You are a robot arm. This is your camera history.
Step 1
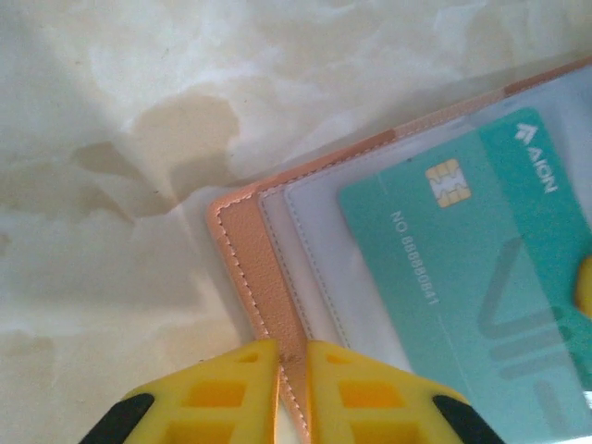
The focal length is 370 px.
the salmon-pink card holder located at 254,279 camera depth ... 97 millimetres
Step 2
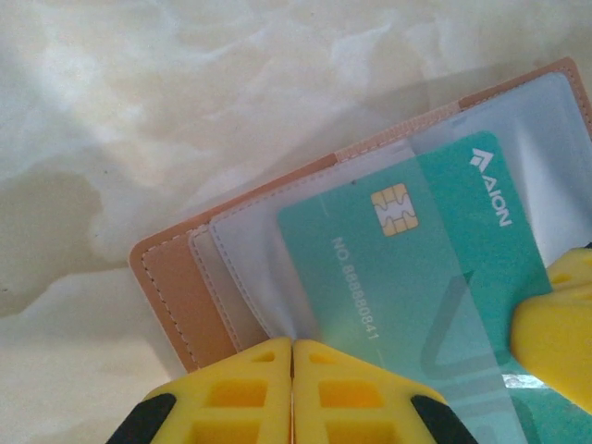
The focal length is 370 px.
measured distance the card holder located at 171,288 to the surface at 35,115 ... 48 millimetres
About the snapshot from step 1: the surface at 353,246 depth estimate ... 99 millimetres
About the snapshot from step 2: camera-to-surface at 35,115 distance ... 78 millimetres
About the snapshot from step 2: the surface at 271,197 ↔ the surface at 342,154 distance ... 25 millimetres
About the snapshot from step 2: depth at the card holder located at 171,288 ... 89 millimetres
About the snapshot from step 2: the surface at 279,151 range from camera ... 96 millimetres
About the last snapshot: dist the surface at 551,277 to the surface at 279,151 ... 76 millimetres
